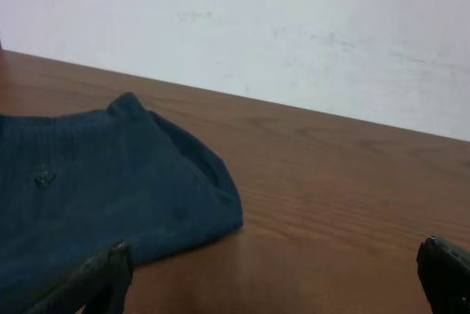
Suppose you drive the end effector forward by 36 centimetres. Would you still come up short of the navy cloth near (98, 177)?
=> no
Which side would I find the navy cloth near (98, 177) on relative to my fingers, left or right?
=> left
